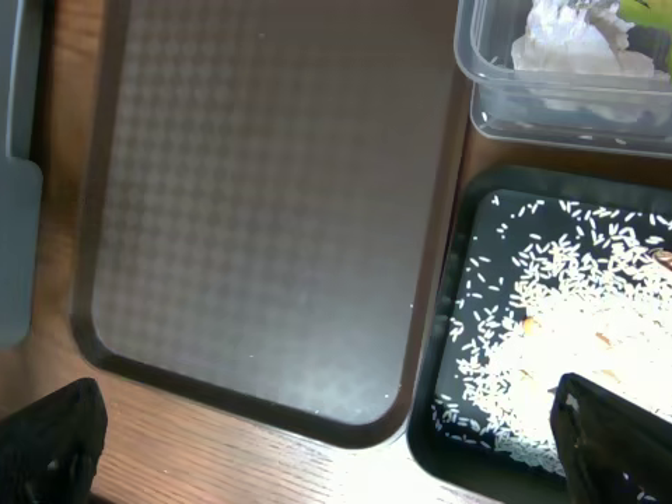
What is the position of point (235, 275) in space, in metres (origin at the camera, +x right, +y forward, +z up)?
(-0.076, 0.345, -0.018)

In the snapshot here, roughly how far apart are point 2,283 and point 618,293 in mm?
469

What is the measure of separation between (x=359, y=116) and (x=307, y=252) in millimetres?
102

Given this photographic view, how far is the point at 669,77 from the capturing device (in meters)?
0.175

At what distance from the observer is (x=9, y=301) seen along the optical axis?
389mm

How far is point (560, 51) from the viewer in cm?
23.8

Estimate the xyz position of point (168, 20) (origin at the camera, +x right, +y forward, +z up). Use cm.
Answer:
(-13.5, 35.9, 18.7)

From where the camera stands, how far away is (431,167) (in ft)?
0.987

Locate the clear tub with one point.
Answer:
(604,118)

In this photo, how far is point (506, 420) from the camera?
28.8 cm

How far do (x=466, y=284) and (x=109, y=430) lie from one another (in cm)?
32.2

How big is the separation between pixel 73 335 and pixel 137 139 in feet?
0.586

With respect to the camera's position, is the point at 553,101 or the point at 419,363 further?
the point at 419,363

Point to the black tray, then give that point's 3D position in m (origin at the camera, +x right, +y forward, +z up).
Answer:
(443, 366), at (0.070, 0.301, -0.075)

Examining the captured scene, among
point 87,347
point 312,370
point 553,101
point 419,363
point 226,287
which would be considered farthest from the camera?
point 87,347

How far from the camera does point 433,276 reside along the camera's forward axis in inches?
11.58

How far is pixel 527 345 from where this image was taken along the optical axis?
285 millimetres

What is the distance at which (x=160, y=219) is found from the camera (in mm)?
364

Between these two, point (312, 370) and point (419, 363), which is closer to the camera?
point (419, 363)
